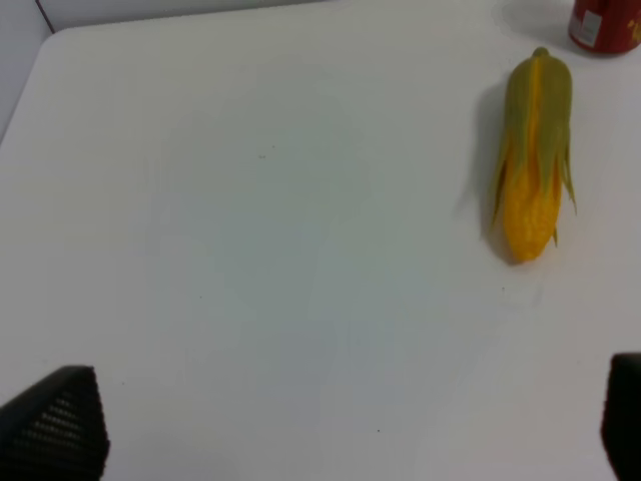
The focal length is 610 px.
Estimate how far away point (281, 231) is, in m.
0.410
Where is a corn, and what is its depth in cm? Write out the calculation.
Location: (533, 167)
Endpoints: (500, 154), (569, 154)
Apparent size = 569 - 500 = 69 px
Physical size: about 4.2 cm
Distance from the camera = focal length * physical size / apparent size = 610 * 4.2 / 69 = 37.1 cm
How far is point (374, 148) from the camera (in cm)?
45.3
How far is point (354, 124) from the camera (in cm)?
47.3
